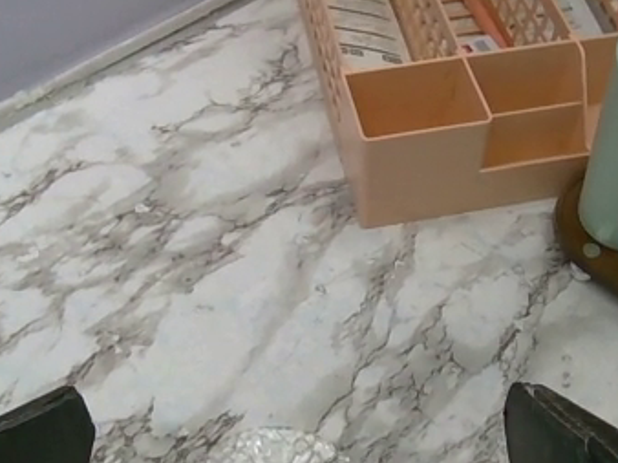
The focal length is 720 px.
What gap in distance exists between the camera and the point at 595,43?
0.497 metres

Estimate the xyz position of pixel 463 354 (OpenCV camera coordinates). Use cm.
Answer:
(9.8, 7.8, 44.8)

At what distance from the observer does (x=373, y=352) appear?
1.484 feet

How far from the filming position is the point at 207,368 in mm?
450

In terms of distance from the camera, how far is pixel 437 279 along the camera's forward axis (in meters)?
0.485

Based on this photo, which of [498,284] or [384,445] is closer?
[384,445]

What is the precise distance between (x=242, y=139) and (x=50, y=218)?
15.6 centimetres

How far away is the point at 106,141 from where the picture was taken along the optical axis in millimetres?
581

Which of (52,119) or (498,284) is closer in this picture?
(498,284)

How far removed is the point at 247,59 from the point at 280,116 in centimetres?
7.7

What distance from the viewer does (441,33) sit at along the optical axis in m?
0.532

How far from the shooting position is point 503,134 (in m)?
0.503

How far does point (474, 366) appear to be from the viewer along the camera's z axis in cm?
44.2

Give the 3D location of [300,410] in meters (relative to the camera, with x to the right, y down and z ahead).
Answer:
(-0.005, 0.109, 0.429)

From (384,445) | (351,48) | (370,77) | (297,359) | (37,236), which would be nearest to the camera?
(384,445)

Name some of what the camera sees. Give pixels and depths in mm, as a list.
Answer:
- table (196, 229): 521 mm

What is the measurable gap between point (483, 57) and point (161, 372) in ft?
0.969

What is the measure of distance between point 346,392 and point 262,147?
0.219 meters
